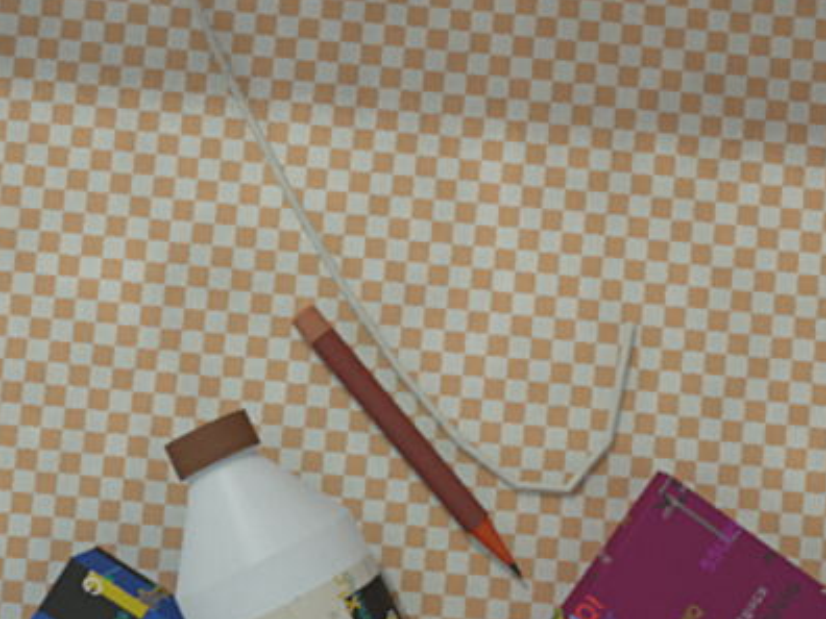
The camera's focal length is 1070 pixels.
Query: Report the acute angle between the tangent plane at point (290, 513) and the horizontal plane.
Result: Around 51°
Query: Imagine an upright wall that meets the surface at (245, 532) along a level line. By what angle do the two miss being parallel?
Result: Around 57°
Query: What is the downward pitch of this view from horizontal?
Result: Around 85°
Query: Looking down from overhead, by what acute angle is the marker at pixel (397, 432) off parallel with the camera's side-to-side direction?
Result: Around 50°
